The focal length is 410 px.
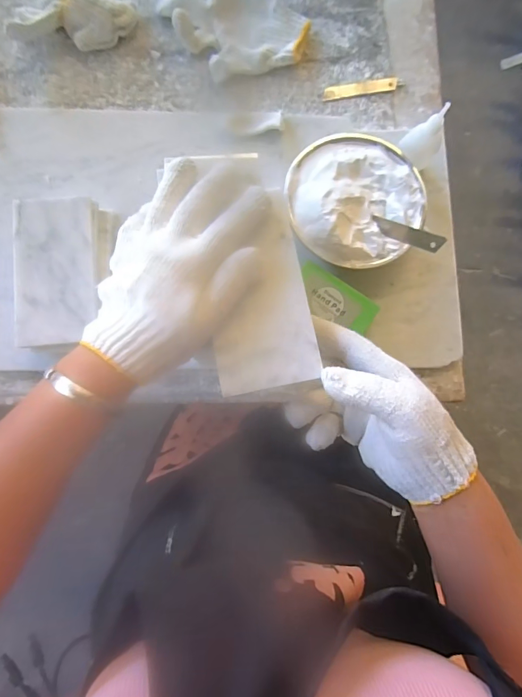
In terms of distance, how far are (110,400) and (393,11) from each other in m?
0.604

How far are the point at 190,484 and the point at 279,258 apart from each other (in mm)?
299

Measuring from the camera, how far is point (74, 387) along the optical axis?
0.264 meters

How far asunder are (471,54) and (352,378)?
1.754m

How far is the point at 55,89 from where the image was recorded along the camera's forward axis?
0.479m

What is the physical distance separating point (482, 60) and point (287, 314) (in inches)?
67.11

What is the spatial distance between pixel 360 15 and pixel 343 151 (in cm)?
22.9

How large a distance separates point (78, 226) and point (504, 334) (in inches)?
60.70

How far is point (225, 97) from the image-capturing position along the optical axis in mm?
486

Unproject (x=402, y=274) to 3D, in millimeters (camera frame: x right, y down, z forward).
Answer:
(166, -86, 477)

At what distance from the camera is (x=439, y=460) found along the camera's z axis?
28.4cm

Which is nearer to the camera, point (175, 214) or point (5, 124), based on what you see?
point (175, 214)

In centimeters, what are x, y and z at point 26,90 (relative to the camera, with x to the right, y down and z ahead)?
(-27.6, -30.3, 47.8)

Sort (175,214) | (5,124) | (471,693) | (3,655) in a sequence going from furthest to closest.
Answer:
(5,124), (3,655), (175,214), (471,693)

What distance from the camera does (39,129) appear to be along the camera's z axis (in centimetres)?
46.1

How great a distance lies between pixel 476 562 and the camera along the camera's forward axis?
0.298 meters

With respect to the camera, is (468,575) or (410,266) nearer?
(468,575)

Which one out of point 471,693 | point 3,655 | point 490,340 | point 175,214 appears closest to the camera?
point 471,693

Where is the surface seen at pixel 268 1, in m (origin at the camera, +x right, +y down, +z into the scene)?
(0.009, -0.416, 0.488)

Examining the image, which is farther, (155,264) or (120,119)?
(120,119)

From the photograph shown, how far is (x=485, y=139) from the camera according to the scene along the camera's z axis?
1.477m

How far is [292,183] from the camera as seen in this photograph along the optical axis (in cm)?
43.0

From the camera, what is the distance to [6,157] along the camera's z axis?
458mm
